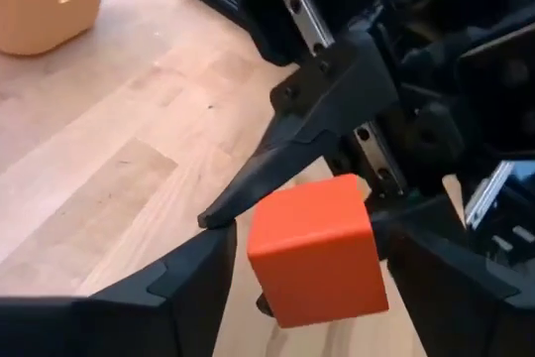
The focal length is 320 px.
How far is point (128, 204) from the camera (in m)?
0.264
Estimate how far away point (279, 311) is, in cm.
9.5
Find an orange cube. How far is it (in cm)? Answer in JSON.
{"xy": [311, 248], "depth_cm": 8.4}
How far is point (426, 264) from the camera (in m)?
0.080
